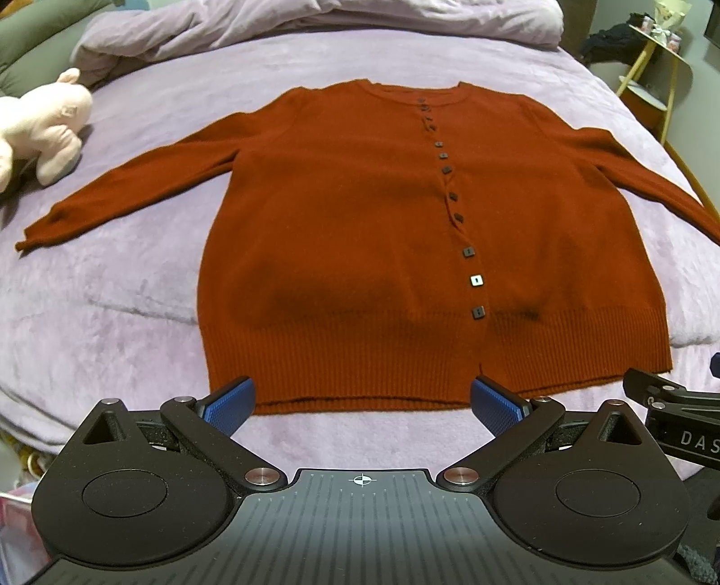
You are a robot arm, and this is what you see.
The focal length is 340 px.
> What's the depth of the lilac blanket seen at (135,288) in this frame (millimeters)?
Approx. 281 mm.
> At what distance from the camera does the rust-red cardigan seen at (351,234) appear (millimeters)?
Approx. 293 mm.
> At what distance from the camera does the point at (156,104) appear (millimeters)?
Approx. 516 mm.
